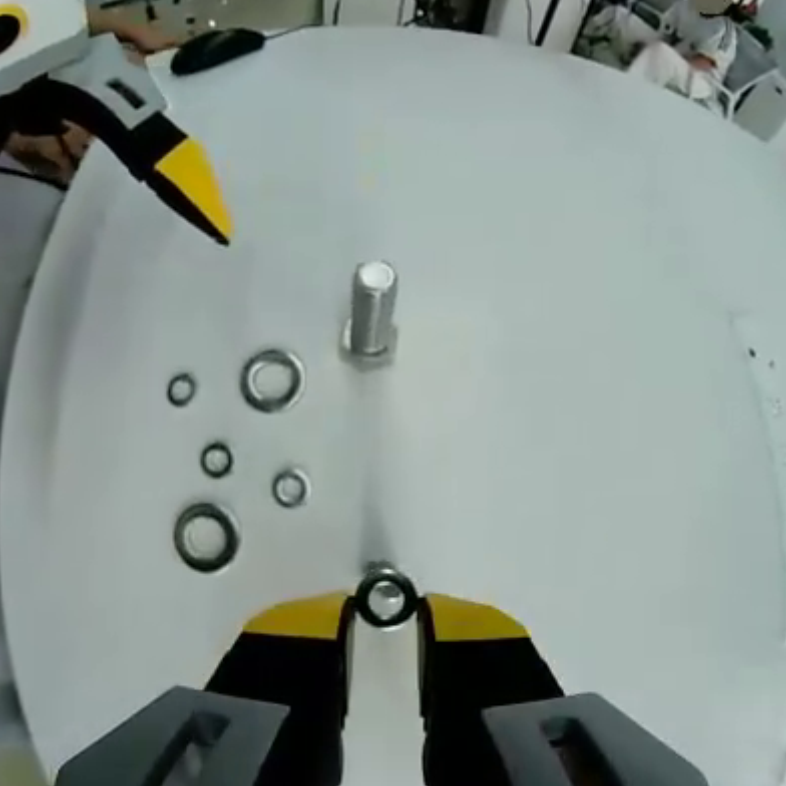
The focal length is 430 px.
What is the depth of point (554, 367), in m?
0.236
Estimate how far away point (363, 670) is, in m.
0.182
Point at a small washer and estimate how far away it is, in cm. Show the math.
Position in the image: (271, 359)
Endpoints: (272, 349), (272, 412)
Size in pixels = 412 - 349 = 63 px
Real size ~ 3.5 cm
Depth = focal length * real size / size in pixels = 430 * 3.5 / 63 = 23.9 cm
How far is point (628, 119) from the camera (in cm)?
34.6
